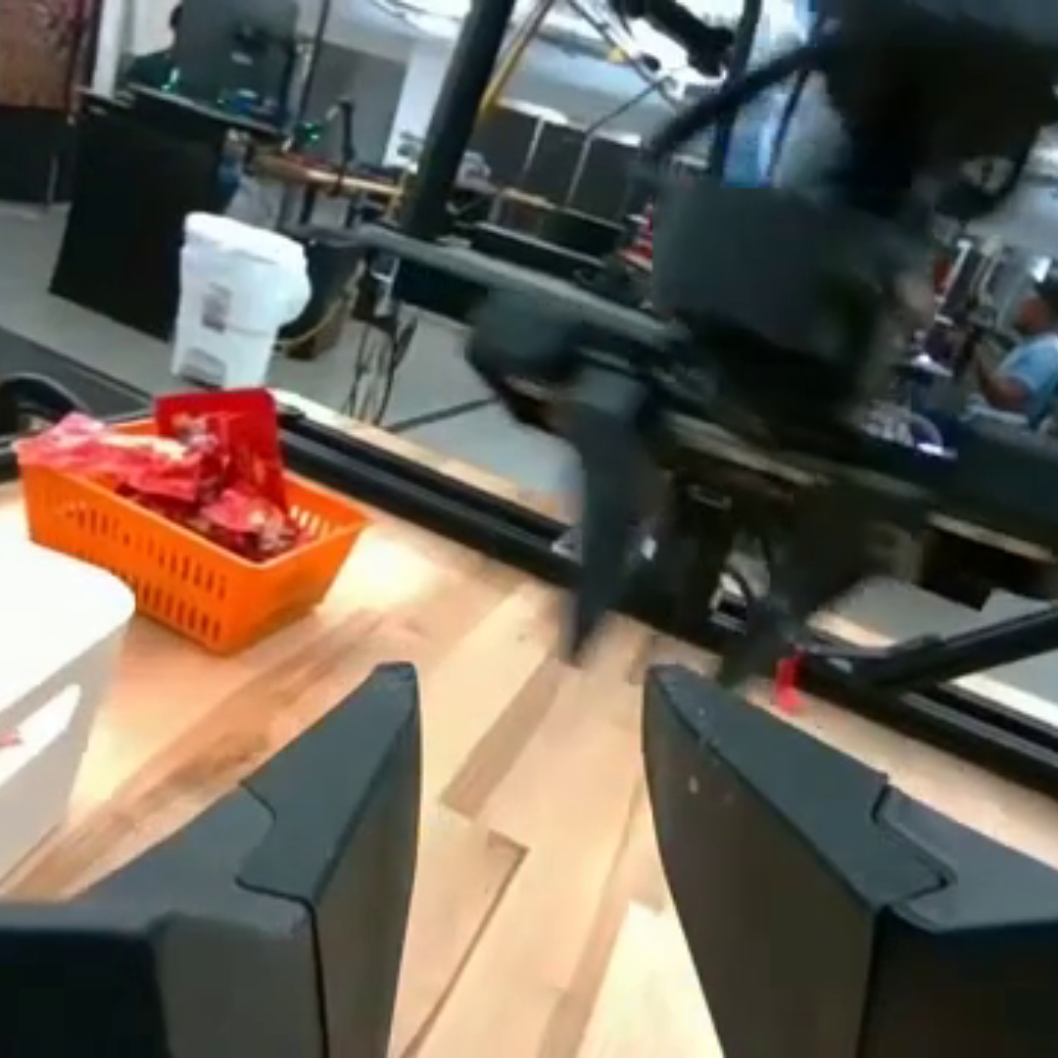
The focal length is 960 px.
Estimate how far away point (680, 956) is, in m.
0.351
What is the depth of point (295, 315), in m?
3.988
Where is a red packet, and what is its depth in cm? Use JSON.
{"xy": [242, 409], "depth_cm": 51.3}
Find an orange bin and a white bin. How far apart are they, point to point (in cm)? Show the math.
Orange bin: pixel (221, 598), depth ≈ 43.1 cm
White bin: pixel (242, 263), depth ≈ 359.5 cm
Gap across the image ≈ 126.3 cm
Depth gap = 359.5 - 43.1 = 316.4 cm
Total distance = √(gap across the image² + depth gap²) = √(126.3² + 316.4²) = 340.7 cm
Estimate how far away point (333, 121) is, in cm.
484.4
